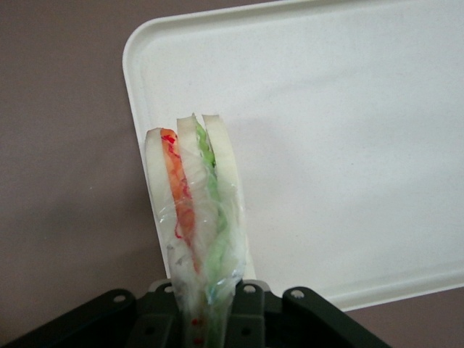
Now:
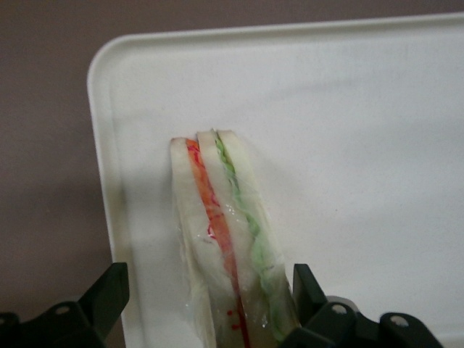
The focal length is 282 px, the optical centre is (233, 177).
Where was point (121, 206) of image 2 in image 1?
hidden
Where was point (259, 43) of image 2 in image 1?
[271, 19]
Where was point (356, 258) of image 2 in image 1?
[372, 209]
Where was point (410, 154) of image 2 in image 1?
[413, 110]
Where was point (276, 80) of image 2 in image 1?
[289, 52]
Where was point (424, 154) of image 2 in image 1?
[425, 109]
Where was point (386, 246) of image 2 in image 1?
[398, 196]
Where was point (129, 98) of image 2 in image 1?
[158, 77]
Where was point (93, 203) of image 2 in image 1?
[131, 177]
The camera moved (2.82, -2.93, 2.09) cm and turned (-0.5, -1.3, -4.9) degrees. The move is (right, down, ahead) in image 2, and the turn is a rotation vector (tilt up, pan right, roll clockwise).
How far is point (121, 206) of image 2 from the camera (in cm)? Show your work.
Same point in image 1: hidden, so can't triangulate
Estimated depth ~ 21.3 cm
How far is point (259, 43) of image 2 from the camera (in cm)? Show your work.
Same point in image 1: (271, 19)
Lens distortion: small
Without the rotation = (271, 19) rotated by (0.5, 1.3, 4.9) degrees = (291, 19)
Disparity in x = 291 - 259 = 32 px
Pixels from centre = 291 - 233 = 58 px
Depth = (focal length * move right - pixels from centre * move ahead) / disparity = (282 * 2.82 - 58 * 2.09) / 32 = (795.24 - 121.22) / 32 = 674.02 / 32 = 21.1 cm
